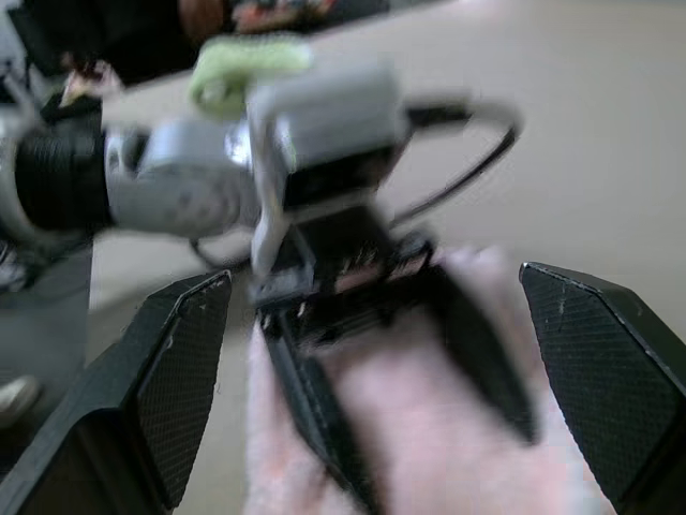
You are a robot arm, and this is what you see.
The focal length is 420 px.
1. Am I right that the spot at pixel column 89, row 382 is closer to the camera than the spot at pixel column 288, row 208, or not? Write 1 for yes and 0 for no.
1
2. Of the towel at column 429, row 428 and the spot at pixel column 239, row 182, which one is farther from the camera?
the spot at pixel column 239, row 182
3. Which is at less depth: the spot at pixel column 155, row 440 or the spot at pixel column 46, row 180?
the spot at pixel column 155, row 440
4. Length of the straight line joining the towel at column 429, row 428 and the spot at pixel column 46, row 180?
0.220 m
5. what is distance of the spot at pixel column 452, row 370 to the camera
0.170 m
